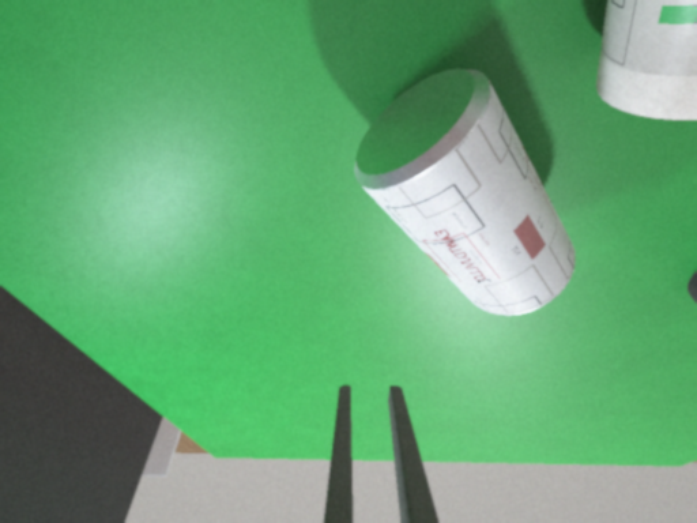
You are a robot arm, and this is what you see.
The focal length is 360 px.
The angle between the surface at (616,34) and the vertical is 2 degrees.
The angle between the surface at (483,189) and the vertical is 65 degrees.
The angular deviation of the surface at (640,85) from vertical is 28 degrees.
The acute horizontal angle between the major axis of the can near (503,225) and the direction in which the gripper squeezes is 49 degrees.
